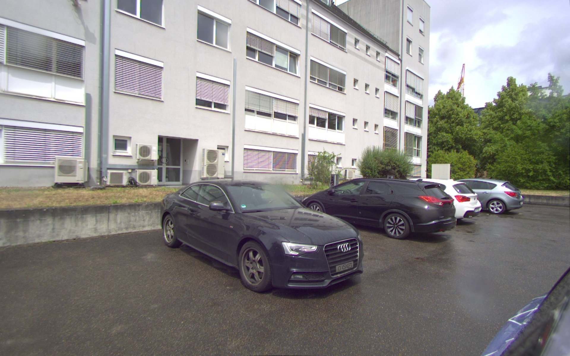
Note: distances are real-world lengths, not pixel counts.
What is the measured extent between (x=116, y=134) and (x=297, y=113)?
1056 centimetres

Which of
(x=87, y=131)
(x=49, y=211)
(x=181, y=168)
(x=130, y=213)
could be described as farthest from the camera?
(x=181, y=168)

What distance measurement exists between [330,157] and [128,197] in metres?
11.9

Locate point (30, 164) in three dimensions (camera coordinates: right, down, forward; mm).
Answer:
(-8371, -324, 9829)

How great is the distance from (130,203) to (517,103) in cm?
4417

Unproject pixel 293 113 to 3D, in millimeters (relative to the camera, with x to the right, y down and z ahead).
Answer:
(777, -3686, 18493)

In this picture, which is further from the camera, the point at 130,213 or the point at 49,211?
the point at 130,213

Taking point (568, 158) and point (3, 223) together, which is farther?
point (568, 158)

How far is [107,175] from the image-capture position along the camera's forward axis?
11.1 metres

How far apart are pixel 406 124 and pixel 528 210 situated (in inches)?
673

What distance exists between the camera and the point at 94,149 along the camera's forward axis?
11123 mm

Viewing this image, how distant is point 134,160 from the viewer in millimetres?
12082

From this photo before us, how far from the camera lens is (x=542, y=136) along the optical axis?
23.6 m

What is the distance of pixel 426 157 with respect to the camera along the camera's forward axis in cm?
3327

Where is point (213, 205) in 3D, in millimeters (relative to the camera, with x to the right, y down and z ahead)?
(-1019, 447, 4457)

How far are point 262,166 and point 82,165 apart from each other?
8747mm

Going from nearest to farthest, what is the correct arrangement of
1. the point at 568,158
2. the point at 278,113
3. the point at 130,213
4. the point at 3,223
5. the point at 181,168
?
the point at 3,223
the point at 130,213
the point at 181,168
the point at 278,113
the point at 568,158

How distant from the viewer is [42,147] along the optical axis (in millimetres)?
10134

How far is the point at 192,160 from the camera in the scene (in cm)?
1436

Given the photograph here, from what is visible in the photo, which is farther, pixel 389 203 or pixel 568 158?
pixel 568 158

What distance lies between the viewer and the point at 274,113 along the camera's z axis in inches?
826

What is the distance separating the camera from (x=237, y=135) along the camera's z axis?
15508 millimetres

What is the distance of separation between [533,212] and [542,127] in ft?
46.5
